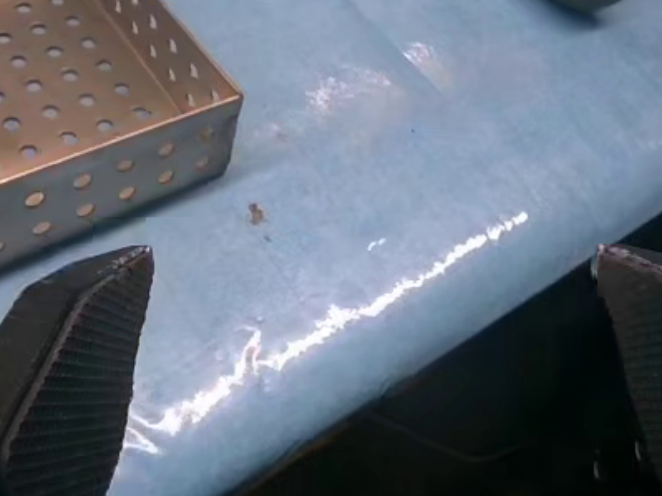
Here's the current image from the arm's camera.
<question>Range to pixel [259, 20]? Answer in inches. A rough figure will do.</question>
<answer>11in</answer>
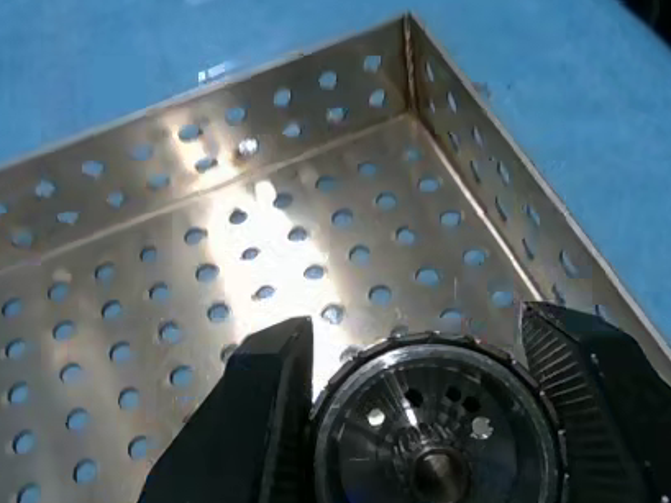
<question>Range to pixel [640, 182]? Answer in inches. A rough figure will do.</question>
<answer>8in</answer>
